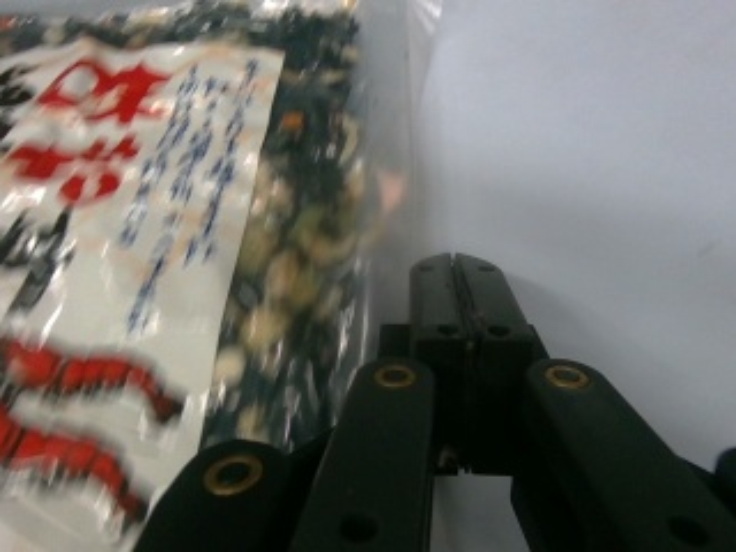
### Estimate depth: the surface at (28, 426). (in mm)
113

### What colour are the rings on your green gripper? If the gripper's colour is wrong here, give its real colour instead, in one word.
Black

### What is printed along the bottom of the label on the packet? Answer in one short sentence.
Red segmented shapes that look like shrimp are printed there.

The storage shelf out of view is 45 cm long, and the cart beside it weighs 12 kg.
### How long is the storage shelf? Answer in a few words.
45 cm long

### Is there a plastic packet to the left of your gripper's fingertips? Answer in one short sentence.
Yes, a clear plastic packet is to the left of them.

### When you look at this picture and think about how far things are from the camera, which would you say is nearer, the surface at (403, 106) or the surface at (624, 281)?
surface at (624, 281)

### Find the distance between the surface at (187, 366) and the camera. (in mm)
92

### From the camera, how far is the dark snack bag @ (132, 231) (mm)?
109

